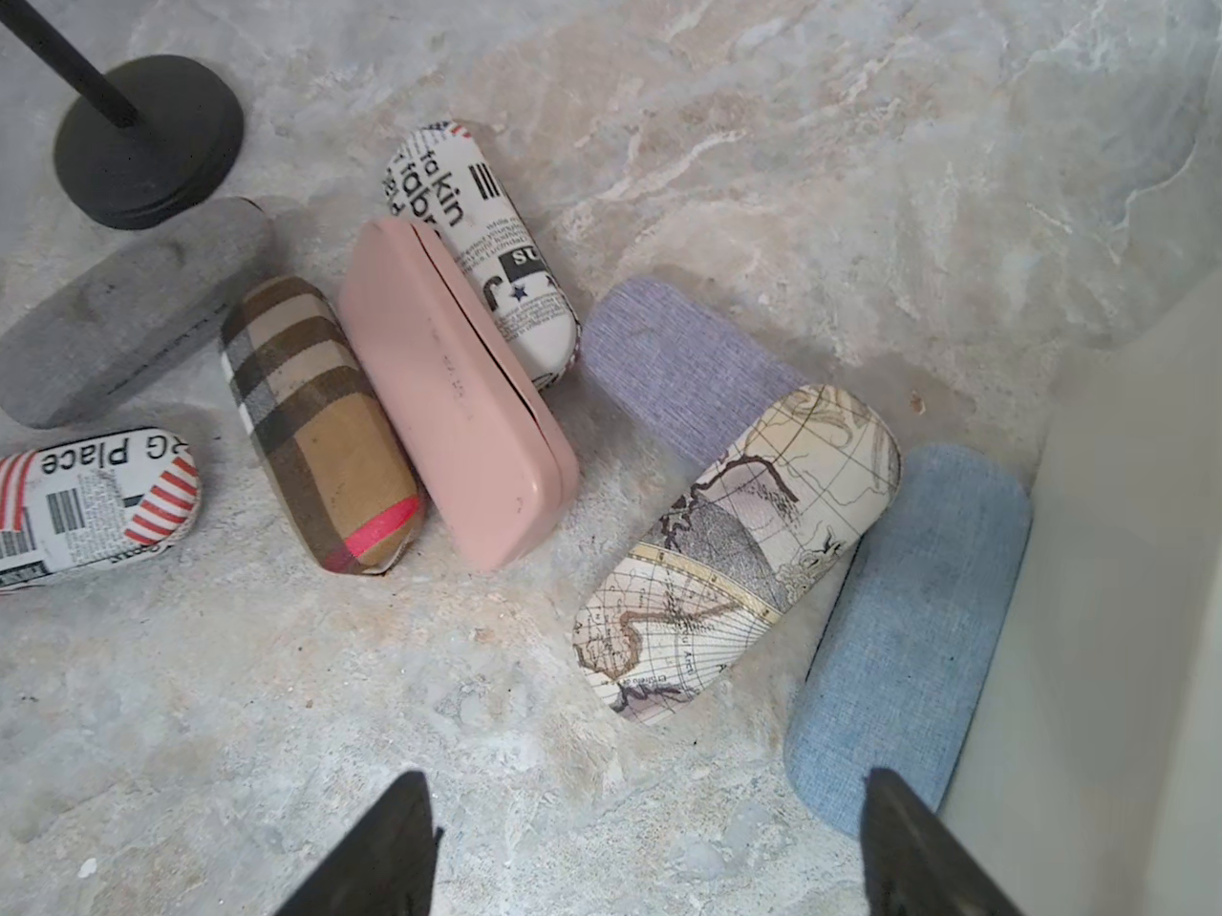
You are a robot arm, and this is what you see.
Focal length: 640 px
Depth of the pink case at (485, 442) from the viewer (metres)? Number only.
0.284
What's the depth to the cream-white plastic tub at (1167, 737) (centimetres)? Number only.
12.6
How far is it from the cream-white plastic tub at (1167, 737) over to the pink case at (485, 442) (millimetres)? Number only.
239
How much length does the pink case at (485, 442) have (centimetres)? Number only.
17.0
